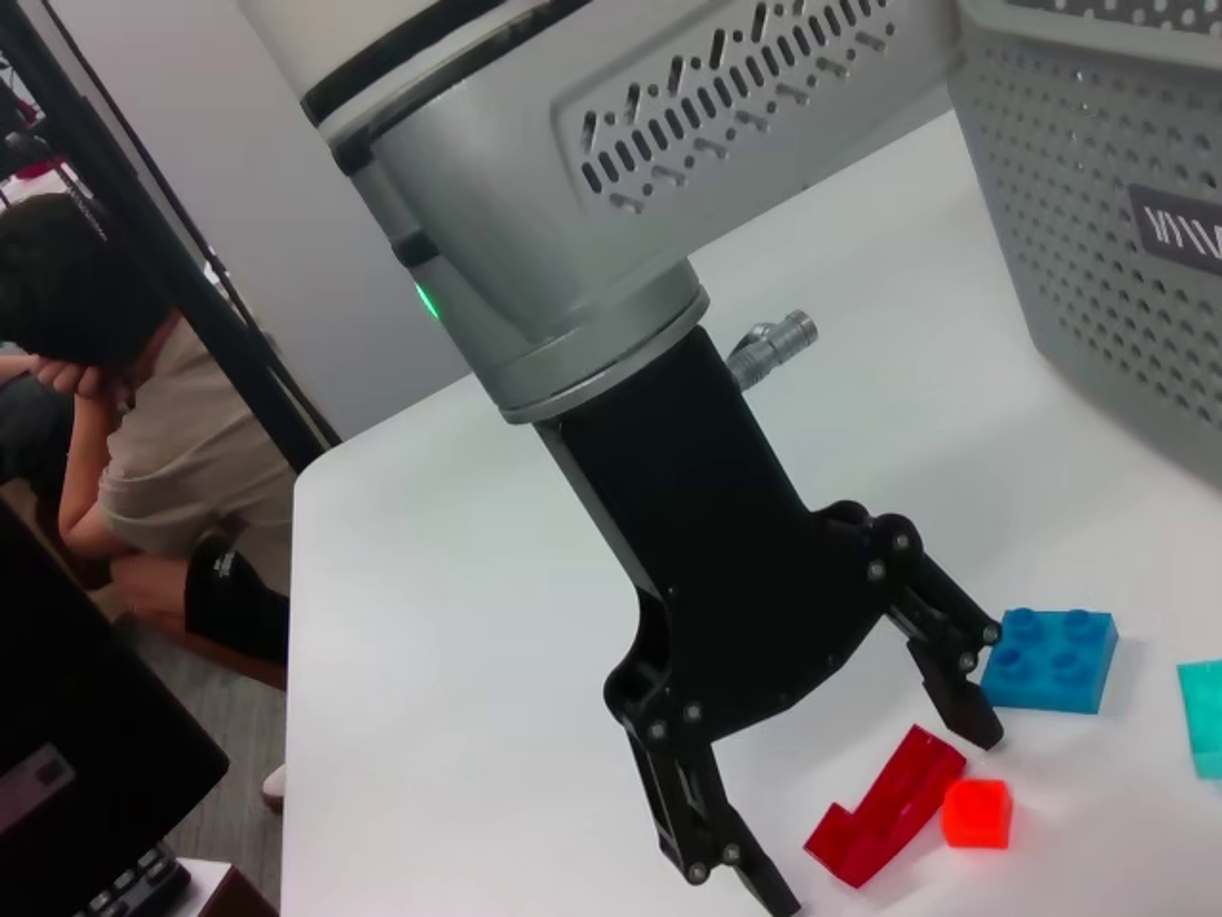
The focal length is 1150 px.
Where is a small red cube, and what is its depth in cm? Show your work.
Position in the image: (974, 812)
Opposite edges: (942, 814), (1011, 814)
Size in pixels = 1011 − 942 = 69 px
Actual size ≈ 1.7 cm
Distance = focal length × actual size ÷ size in pixels = 1150 × 1.7 ÷ 69 = 28.3 cm
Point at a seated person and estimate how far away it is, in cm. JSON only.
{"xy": [134, 440], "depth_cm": 135.8}
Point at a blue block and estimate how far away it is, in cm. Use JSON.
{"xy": [1049, 660], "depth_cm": 33.5}
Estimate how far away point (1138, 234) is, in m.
0.331
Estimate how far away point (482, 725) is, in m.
0.441
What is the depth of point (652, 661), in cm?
27.7
